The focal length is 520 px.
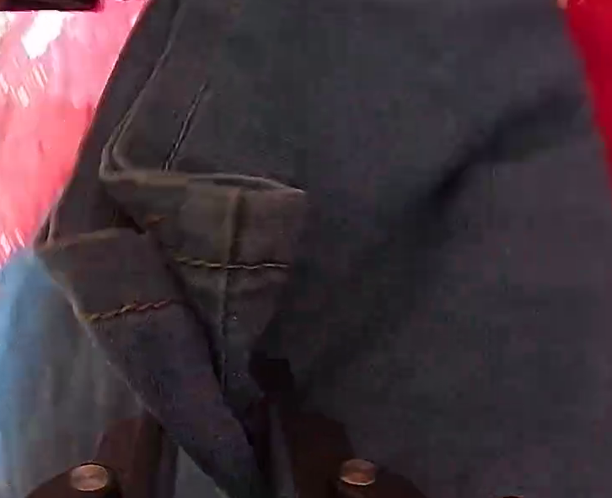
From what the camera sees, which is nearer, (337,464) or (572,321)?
(337,464)

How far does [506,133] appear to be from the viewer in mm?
135

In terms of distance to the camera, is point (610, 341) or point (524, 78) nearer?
point (610, 341)

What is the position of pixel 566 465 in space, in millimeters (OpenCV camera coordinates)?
(64, 50, 106)

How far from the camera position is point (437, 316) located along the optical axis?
0.131m

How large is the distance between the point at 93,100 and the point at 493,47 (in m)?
0.289

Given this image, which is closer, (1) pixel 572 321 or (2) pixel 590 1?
(1) pixel 572 321

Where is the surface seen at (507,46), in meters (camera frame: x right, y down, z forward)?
(0.061, -0.058, 0.138)

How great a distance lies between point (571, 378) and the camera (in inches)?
4.42

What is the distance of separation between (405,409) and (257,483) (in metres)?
0.043

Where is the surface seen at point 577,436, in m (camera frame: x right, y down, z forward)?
(0.067, 0.044, 0.107)

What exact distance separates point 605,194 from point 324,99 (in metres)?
0.081

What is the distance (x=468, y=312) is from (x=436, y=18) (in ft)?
0.268

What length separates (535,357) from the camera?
0.117 metres

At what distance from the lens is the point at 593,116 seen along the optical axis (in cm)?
13.4

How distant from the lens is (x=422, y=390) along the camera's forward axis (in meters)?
0.127

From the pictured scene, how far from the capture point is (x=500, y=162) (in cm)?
13.5

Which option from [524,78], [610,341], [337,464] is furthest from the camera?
[524,78]

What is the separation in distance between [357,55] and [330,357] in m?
0.080

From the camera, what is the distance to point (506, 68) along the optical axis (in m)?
0.136

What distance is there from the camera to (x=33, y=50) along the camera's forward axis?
1.608 feet

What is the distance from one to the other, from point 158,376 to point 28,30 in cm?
62.0

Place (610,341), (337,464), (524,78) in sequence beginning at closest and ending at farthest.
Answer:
(337,464), (610,341), (524,78)
